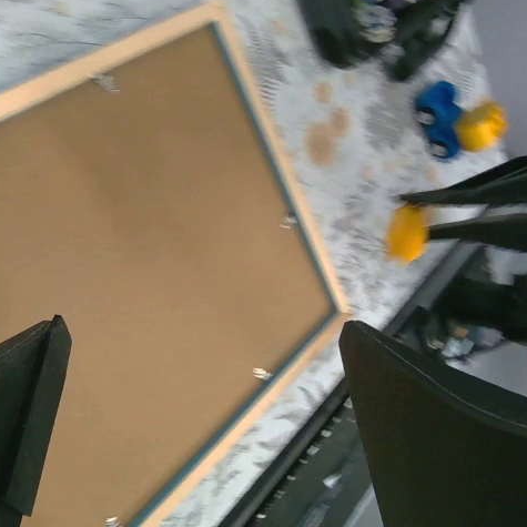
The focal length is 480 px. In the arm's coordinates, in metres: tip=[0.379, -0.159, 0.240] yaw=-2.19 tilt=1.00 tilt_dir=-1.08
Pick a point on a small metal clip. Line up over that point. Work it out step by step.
Small metal clip: pixel (105, 80)
Going straight down, the gripper lands at: (27, 288)
Gap right in the picture ≈ 0.054 m
Gap up in the picture ≈ 0.152 m
Picture right, in the arm's axes = (cos(yaw), sin(yaw)) = (cos(-2.19), sin(-2.19)) = (-0.580, -0.814)
Picture up, in the arm's axes = (-sin(yaw), cos(yaw)) = (0.814, -0.580)
Move = gap right · picture right + gap up · picture up = 0.054 · (-0.580, -0.814) + 0.152 · (0.814, -0.580) = (0.092, -0.132) m
Goal = tip + move = (0.379, -0.159) + (0.092, -0.132) = (0.471, -0.291) m
Distance to move = √(0.092² + (-0.132)²) = 0.161 m
Lined up already (within 0.02 m)? 0.161 ≥ 0.02, so no
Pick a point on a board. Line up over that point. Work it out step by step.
Board: pixel (89, 202)
Going straight down, the gripper lands at: (27, 288)
Gap right in the picture ≈ 0.042 m
Gap up in the picture ≈ 0.061 m
Picture right, in the arm's axes = (cos(yaw), sin(yaw)) = (cos(-2.19), sin(-2.19)) = (-0.580, -0.814)
Picture up, in the arm's axes = (-sin(yaw), cos(yaw)) = (0.814, -0.580)
Move = gap right · picture right + gap up · picture up = 0.042 · (-0.580, -0.814) + 0.061 · (0.814, -0.580) = (0.025, -0.070) m
Goal = tip + move = (0.379, -0.159) + (0.025, -0.070) = (0.404, -0.229) m
Distance to move = √(0.025² + (-0.070)²) = 0.074 m
Lined up already (within 0.02 m)? 0.074 ≥ 0.02, so no
